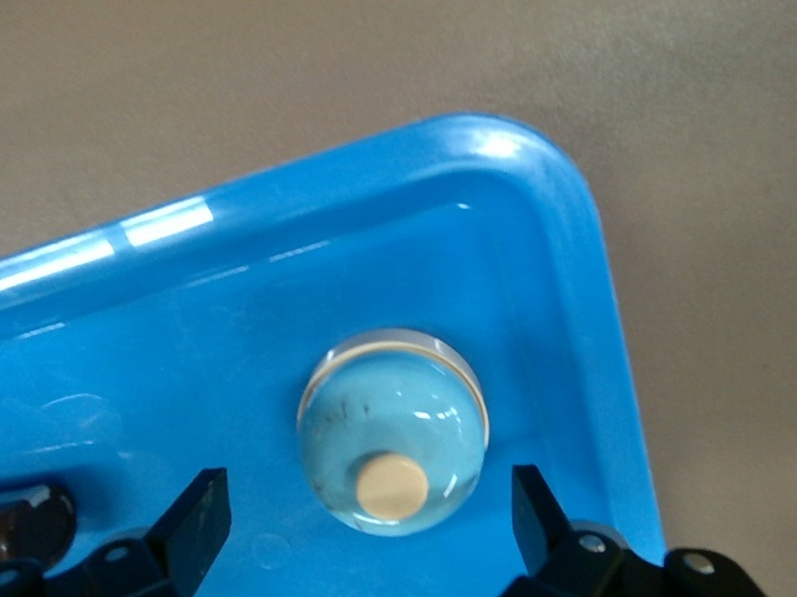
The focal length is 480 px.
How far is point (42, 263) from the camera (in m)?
0.130
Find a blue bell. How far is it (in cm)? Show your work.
Position in the image: (392, 428)
Endpoints: (366, 332), (420, 530)
Span in the image = sqrt((420 - 366)**2 + (530 - 332)**2) = 205 px
True span ~ 6.3 cm
Depth = focal length * true span / span in the image = 480 * 6.3 / 205 = 14.8 cm
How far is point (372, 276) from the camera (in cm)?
16.1
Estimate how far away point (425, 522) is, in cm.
14.2
